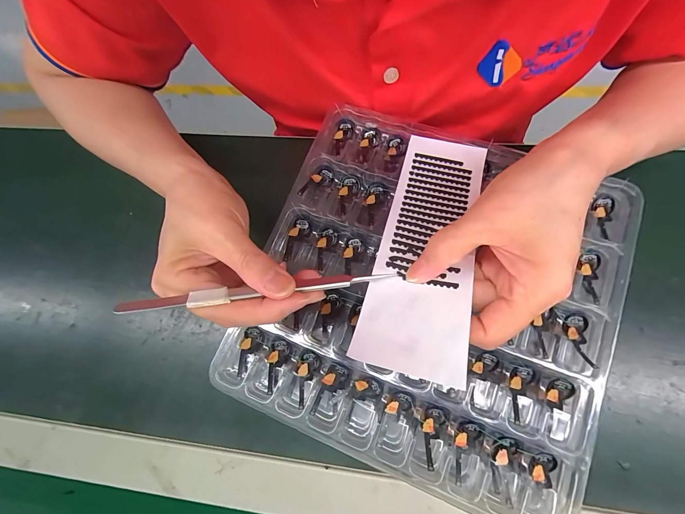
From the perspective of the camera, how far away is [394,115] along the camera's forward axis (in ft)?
0.924

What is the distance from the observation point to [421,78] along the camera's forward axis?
24.9 cm

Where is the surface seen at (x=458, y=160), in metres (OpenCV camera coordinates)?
(0.093, -0.077, 0.257)

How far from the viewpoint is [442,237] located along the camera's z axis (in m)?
0.184

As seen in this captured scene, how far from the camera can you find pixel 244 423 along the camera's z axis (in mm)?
270

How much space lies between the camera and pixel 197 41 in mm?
250

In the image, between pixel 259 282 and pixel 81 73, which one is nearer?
pixel 259 282

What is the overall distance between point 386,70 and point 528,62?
96 mm

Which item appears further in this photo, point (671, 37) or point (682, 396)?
point (682, 396)

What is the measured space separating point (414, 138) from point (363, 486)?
0.282 meters

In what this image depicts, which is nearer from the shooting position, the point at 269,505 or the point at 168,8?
the point at 168,8

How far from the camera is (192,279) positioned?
178mm

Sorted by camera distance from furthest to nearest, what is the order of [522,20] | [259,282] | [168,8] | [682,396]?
[682,396], [168,8], [522,20], [259,282]

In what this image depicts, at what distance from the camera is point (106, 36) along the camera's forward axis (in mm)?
243

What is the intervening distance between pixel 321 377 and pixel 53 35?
340 mm

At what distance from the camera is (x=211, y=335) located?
0.290m

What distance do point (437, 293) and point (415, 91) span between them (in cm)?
16.9

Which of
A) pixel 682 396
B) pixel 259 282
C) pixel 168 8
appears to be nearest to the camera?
pixel 259 282

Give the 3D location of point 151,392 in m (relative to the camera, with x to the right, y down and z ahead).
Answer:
(-0.171, 0.121, 0.281)

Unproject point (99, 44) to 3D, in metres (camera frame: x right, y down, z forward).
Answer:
(-0.192, -0.169, 0.249)

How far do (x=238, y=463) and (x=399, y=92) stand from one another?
33.4cm

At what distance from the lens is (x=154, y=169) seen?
0.753 ft

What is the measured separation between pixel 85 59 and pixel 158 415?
0.305 metres
